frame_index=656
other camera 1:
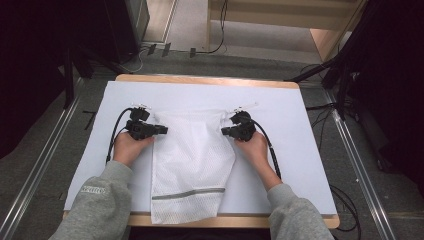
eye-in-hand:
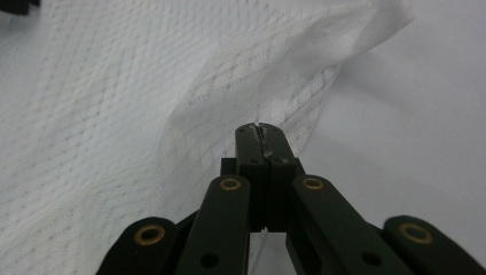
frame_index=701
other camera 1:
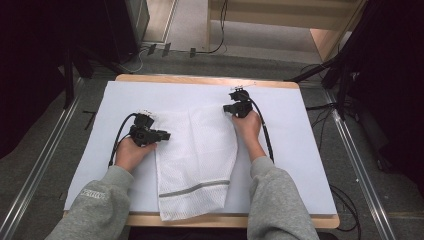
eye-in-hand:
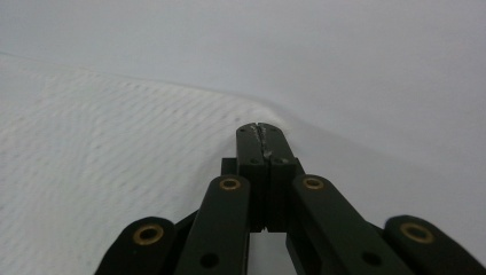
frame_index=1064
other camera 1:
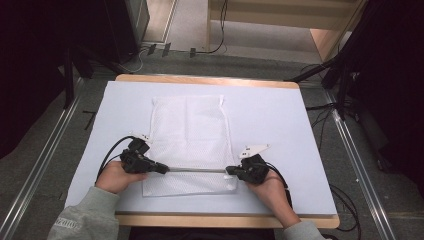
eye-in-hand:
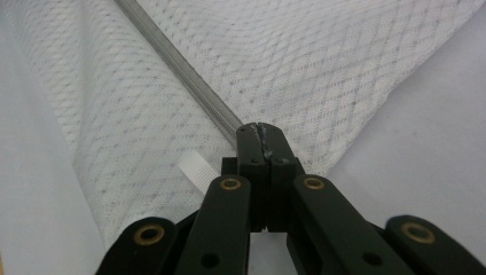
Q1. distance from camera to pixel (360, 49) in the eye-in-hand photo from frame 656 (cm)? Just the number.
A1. 11.4

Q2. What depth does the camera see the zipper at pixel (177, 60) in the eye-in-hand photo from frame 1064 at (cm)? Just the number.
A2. 13.4

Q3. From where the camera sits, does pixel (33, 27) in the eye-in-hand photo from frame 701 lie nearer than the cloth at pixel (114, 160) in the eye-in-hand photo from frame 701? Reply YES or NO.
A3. NO.

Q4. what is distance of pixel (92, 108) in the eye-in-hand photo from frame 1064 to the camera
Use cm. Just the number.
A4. 12.5

